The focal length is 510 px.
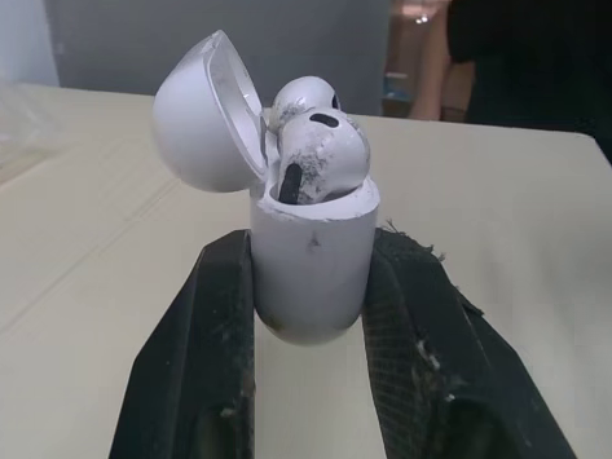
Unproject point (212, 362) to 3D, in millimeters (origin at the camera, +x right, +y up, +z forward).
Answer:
(-12, -16, 63)

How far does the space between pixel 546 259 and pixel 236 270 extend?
309mm

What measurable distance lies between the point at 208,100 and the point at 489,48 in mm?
908

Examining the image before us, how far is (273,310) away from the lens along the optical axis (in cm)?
8.3

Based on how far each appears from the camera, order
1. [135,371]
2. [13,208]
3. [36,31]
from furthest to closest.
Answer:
[36,31]
[13,208]
[135,371]

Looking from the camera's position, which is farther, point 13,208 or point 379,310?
point 13,208

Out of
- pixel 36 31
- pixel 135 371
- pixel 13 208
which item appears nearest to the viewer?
pixel 135 371

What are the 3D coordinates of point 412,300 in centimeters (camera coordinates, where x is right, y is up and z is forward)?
(1.4, -1.0, 7.0)

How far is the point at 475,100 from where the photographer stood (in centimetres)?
89.3

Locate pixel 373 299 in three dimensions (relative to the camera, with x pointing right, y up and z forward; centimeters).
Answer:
(1.1, -1.1, 8.2)

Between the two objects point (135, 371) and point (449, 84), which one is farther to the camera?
point (449, 84)

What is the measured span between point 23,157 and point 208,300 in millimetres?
481

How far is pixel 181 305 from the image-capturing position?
69mm

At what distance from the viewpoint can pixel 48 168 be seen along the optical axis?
44.7 cm

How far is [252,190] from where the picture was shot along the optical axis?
7.8 centimetres

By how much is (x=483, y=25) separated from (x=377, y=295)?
0.905 m

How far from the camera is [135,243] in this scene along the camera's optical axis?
35.0 cm

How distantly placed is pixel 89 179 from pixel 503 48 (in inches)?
28.69

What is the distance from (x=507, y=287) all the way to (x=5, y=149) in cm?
45.7

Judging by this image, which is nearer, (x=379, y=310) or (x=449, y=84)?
(x=379, y=310)

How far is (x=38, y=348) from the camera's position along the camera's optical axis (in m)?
0.262

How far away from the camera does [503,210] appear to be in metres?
0.389

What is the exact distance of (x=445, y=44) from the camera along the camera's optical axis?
869 millimetres
